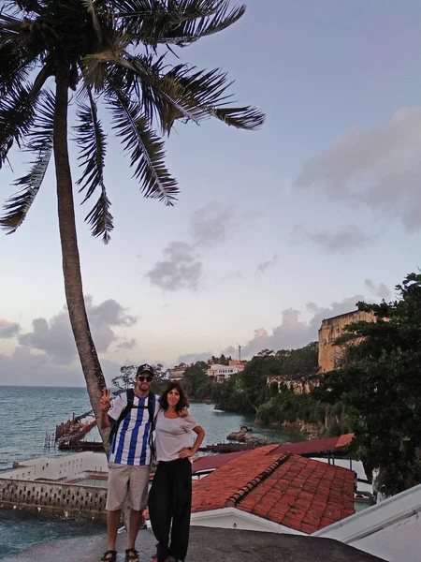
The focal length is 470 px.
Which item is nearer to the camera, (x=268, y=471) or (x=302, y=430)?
(x=268, y=471)

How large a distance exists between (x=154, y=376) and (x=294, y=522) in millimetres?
3649

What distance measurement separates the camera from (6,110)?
7195 mm

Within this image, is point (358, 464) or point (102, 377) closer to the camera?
point (102, 377)

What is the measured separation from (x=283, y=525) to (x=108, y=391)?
337 cm

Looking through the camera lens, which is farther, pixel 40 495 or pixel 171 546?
pixel 40 495

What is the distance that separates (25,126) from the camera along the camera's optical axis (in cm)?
759

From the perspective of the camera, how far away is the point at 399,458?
627 cm

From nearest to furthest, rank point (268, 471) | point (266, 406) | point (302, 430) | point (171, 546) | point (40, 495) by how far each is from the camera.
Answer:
point (171, 546) → point (268, 471) → point (40, 495) → point (302, 430) → point (266, 406)

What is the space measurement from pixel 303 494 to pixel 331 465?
3664 mm

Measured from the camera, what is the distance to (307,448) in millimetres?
14328

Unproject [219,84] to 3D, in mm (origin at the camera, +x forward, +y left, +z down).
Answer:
(6586, -125, -2749)

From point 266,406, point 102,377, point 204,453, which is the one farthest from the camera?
point 266,406

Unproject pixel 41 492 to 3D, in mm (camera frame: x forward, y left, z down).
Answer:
(26031, 9361, 11695)

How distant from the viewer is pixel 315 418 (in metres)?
50.6

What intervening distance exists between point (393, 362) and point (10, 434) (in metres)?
71.6

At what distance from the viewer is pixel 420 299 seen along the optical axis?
24.3 ft

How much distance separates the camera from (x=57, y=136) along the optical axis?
6672mm

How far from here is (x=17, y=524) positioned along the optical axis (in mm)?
25000

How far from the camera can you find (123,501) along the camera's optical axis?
4043 mm

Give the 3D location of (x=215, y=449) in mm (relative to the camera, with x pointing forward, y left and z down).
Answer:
(43844, -480, 15680)

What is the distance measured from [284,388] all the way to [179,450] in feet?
216

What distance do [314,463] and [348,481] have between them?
1.58 meters
